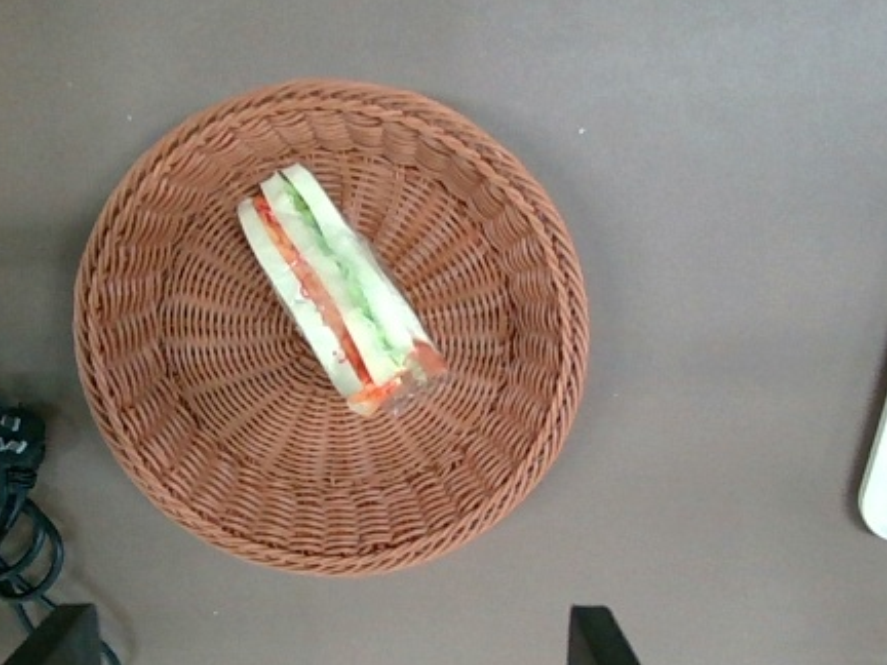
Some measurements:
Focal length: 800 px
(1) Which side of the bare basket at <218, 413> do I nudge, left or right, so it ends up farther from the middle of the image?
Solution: right
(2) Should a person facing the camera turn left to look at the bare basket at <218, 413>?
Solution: no
